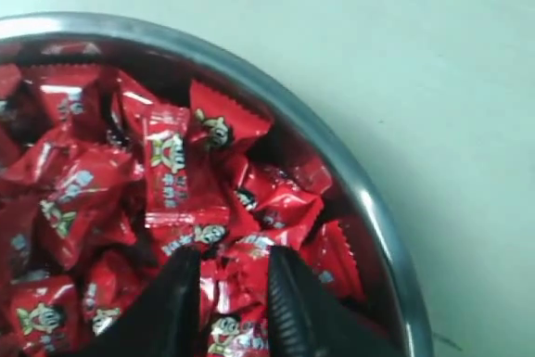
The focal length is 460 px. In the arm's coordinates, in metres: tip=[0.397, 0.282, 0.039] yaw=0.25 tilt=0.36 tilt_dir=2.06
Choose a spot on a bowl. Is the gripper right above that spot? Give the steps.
Bowl: at (162, 56)
Where the gripper would land: (242, 249)
Error right in the picture ≈ -0.027 m
Error up in the picture ≈ 0.064 m
Picture right, in the arm's axes = (cos(yaw), sin(yaw)) = (cos(0.25), sin(0.25)) = (0.969, 0.247)
Picture up, in the arm's axes = (-sin(yaw), cos(yaw)) = (-0.247, 0.969)
Move = error right · picture right + error up · picture up = -0.027 · (0.969, 0.247) + 0.064 · (-0.247, 0.969) = (-0.042, 0.055) m
New position = tip + move = (0.397, 0.282) + (-0.042, 0.055) = (0.355, 0.337) m
Length of the move = √((-0.042)² + 0.055²) = 0.069 m
Lined up (within 0.02 m)? 0.069 ≥ 0.02, so no
